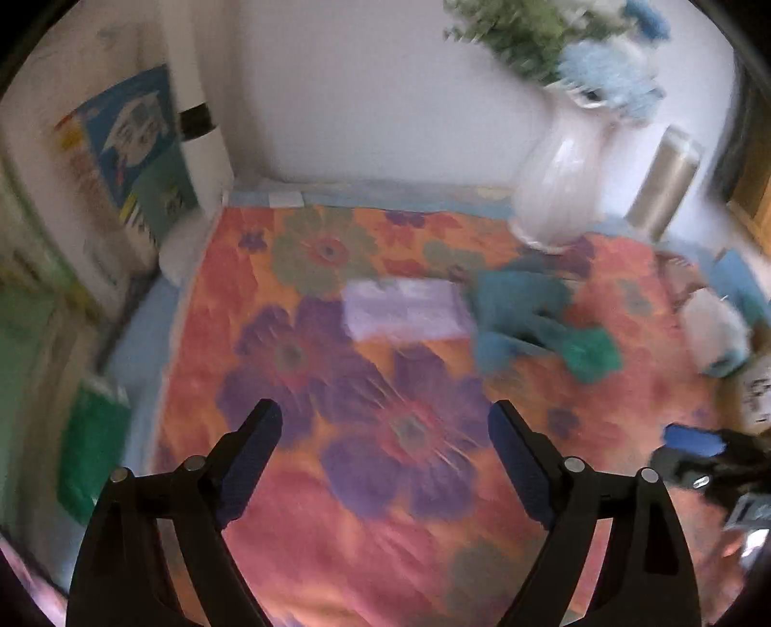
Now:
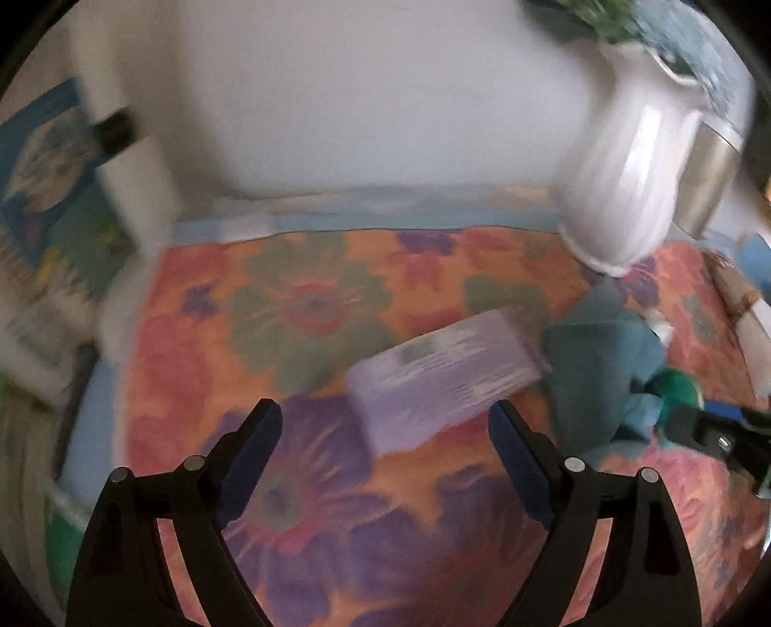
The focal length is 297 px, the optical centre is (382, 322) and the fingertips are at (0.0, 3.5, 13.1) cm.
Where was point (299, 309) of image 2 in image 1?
[317, 251]
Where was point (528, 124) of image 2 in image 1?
[492, 140]
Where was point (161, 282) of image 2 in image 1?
[220, 229]
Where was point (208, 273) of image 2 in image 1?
[258, 225]
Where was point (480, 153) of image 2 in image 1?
[456, 160]
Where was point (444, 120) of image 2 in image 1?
[430, 134]
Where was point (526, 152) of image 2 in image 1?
[491, 161]
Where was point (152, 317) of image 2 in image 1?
[216, 248]
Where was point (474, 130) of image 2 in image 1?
[452, 143]
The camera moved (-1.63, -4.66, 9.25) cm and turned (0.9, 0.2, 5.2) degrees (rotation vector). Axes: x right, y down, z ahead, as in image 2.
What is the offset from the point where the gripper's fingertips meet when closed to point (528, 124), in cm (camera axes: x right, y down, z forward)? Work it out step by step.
In image 1: (492, 140)
Lens distortion: too large to triangulate
Estimated depth ~ 19.9 cm
Right of the camera ~ 13.2 cm
Down from the camera ~ -17.8 cm
Offset = (right, down, depth) - fingertips = (13.2, -17.8, 19.9) - (0.0, 3.5, 13.1) = (13.2, -21.3, 6.8) cm
Would the fingertips close on that exact spot? no
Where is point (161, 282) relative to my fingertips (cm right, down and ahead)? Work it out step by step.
In image 1: (220, 229)
Lens distortion: too large to triangulate
Estimated depth ~ 15.5 cm
Right of the camera ~ -14.6 cm
Down from the camera ~ -2.6 cm
Offset = (right, down, depth) - fingertips = (-14.6, -2.6, 15.5) - (0.0, 3.5, 13.1) = (-14.6, -6.1, 2.4) cm
Would the fingertips close on that exact spot? no
